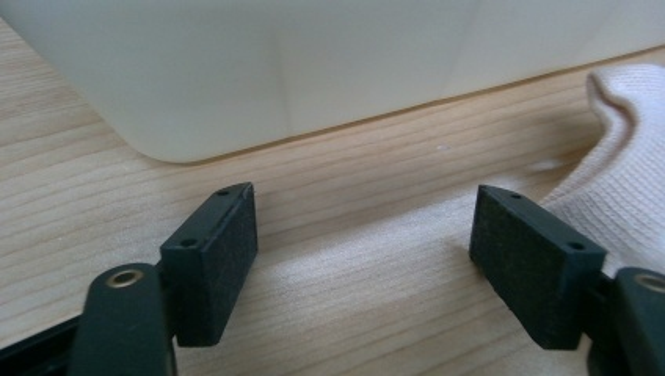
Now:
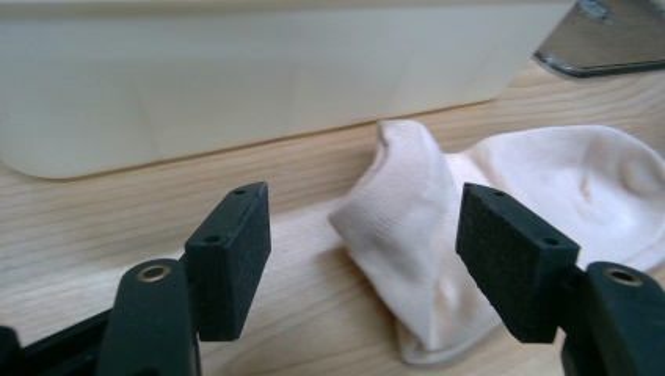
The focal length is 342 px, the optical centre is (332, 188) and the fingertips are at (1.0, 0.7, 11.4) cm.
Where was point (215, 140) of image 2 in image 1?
[356, 109]
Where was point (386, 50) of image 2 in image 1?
out of view
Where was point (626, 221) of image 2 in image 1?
out of view
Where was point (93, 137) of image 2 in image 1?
[222, 112]
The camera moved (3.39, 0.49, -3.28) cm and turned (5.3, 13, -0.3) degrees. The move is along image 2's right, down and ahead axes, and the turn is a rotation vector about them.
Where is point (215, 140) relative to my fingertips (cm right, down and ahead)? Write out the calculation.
Match in image 1: (356, 109)
Lens distortion: small
With the camera's turn undone = (356, 109) rotated by (-5.3, -13, 0.3) degrees = (278, 141)
Parallax in x = 278 - 215 = 63 px
Pixels from centre = 278 - 332 = -54 px
Depth = (focal length * move right - pixels from centre * move ahead) / parallax = (342 * 3.39 - (-54) * (-3.28)) / 63 = (1159.38 - 177.12) / 63 = 982.26 / 63 = 15.6 cm
Right of the camera = (x - centre x) * depth / focal length = (215 - 332) * 15.6 / 342 = -5.3 cm
Down from the camera = (y - centre y) * depth / focal length = (140 - 188) * 15.6 / 342 = -2.2 cm
Offset = (right, down, depth) - fingertips = (-5.3, -2.2, 15.6) - (1.0, 0.7, 11.4) = (-6.3, -2.9, 4.2) cm
Between the fingers? no
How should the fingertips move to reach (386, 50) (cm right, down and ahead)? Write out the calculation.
Match in image 1: out of view, so can't triangulate
Depth ~ 14.8 cm
Right of the camera = (x - centre x) * depth / focal length = (386 - 332) * 14.8 / 342 = 2.3 cm
Down from the camera = (y - centre y) * depth / focal length = (50 - 188) * 14.8 / 342 = -6.0 cm
Offset = (right, down, depth) - fingertips = (2.3, -6.0, 14.8) - (1.0, 0.7, 11.4) = (1.3, -6.7, 3.4) cm
Between the fingers? no
